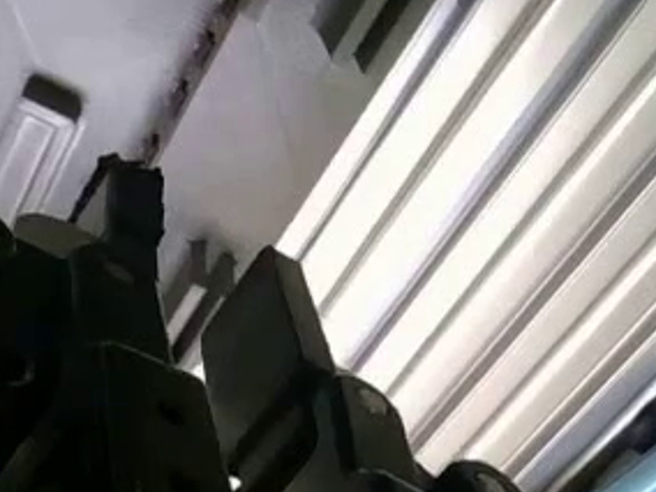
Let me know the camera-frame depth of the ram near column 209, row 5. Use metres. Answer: 0.249
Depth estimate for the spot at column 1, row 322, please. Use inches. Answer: 3.8
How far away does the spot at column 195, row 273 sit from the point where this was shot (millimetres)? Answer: 276
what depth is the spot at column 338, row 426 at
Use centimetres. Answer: 11.1
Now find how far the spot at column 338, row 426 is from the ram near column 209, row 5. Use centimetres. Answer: 16.6
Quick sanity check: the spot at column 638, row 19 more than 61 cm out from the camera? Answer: No.
